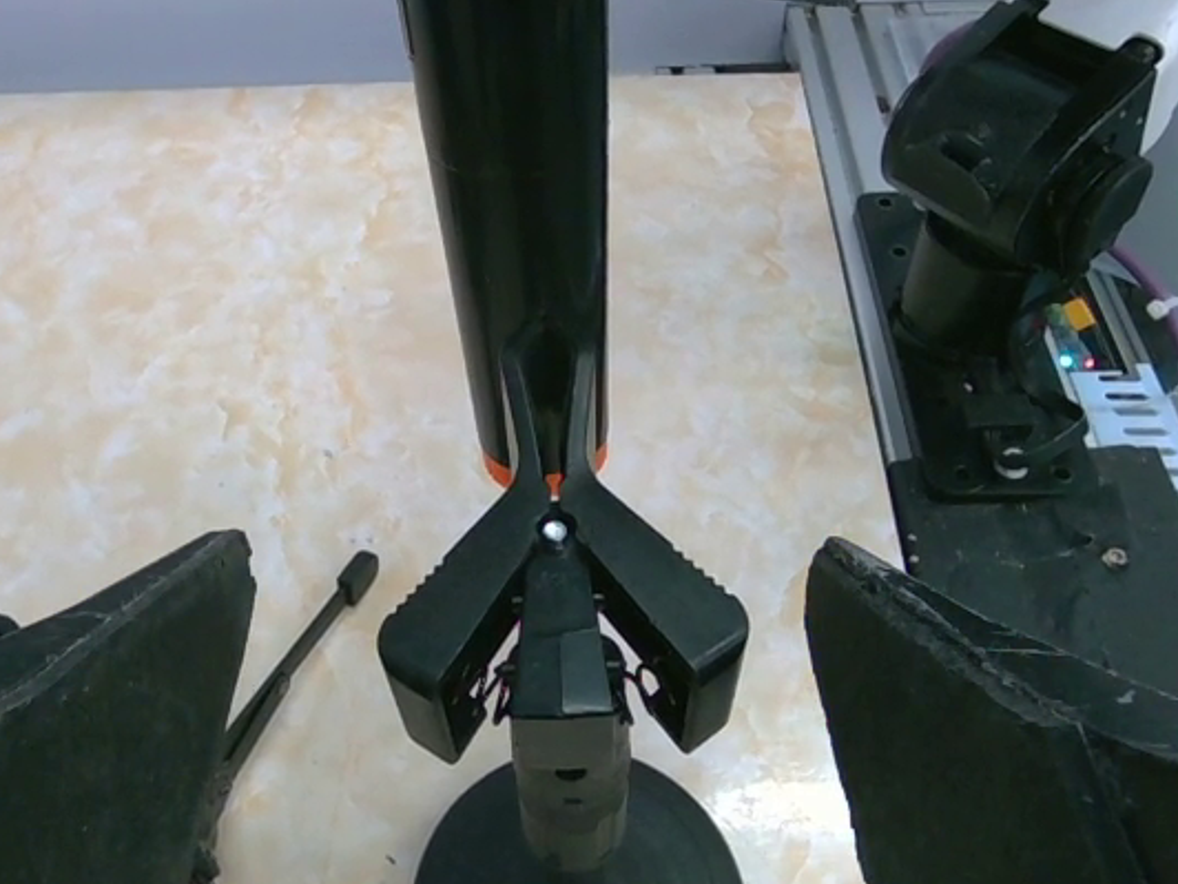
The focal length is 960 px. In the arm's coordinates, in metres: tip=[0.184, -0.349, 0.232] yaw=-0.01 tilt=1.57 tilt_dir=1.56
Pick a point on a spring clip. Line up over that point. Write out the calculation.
Spring clip: at (563, 628)
Spot straight below the gripper: (518, 563)
Error right in the picture ~ 0.007 m
Error up in the picture ~ -0.015 m
Picture right, in the arm's axes = (cos(yaw), sin(yaw)) = (cos(-0.01), sin(-0.01)) = (1.000, -0.010)
Picture up, in the arm's axes = (-sin(yaw), cos(yaw)) = (0.010, 1.000)
Move = error right * picture right + error up * picture up = 0.007 * (1.000, -0.010) + (-0.015) * (0.010, 1.000) = (0.007, -0.015) m
New position = tip + move = (0.184, -0.349) + (0.007, -0.015) = (0.191, -0.364) m
Distance to move = sqrt(0.007**2 + (-0.015)**2) = 0.017 m
Lined up already (within 0.02 m)? 0.017 < 0.02, so yes
